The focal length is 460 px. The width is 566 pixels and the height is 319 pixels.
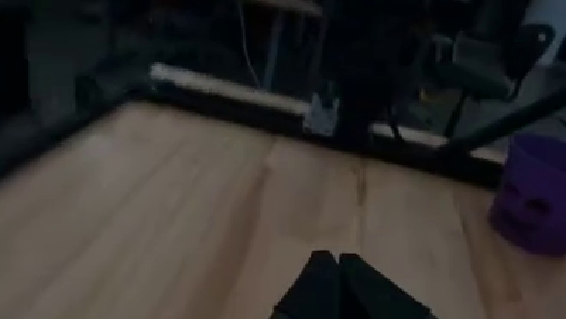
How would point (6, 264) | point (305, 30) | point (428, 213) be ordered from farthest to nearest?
point (305, 30)
point (428, 213)
point (6, 264)

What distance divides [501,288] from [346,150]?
0.33 meters

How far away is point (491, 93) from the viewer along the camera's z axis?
2.58 m

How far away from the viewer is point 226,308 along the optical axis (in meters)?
0.39

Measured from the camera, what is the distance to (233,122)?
2.466 feet

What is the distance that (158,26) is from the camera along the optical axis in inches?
156.37

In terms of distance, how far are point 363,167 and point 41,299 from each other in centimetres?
47.0

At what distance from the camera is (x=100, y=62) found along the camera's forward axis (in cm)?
346.4

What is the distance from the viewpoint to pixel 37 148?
1.820ft

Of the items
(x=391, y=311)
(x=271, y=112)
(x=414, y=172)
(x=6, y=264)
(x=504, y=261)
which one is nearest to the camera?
(x=391, y=311)

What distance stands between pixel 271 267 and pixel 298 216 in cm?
10.4

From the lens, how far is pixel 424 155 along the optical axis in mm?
731

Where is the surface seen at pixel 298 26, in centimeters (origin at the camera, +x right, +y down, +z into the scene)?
(10.8, -88.7, 314.6)

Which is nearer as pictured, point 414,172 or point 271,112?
point 414,172

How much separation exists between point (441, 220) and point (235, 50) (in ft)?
10.87

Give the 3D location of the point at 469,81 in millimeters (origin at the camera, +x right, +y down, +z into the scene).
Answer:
(1072, -448, 2624)

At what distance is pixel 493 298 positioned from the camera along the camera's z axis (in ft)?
1.52

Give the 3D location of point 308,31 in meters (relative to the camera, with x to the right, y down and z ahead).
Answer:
(0.172, -0.843, 3.117)

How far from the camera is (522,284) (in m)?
0.49

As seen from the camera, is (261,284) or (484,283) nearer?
(261,284)

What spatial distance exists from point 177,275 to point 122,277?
4.7 centimetres

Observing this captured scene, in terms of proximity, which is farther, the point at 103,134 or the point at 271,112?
the point at 271,112

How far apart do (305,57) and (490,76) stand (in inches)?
48.99
